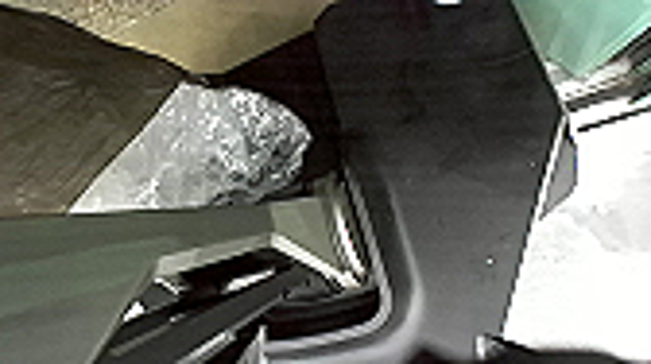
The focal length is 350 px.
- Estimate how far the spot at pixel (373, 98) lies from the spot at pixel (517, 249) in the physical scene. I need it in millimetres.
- 222 millimetres.
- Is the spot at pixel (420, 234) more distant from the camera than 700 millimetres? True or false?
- False.
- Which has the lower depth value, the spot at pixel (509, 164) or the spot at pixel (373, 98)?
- The spot at pixel (509, 164).
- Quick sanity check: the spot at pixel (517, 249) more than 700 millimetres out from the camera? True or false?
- False.
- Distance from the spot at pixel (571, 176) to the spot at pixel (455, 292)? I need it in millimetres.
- 181 millimetres.
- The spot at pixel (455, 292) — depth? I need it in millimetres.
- 350 millimetres.
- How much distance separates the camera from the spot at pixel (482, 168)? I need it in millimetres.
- 362 millimetres.
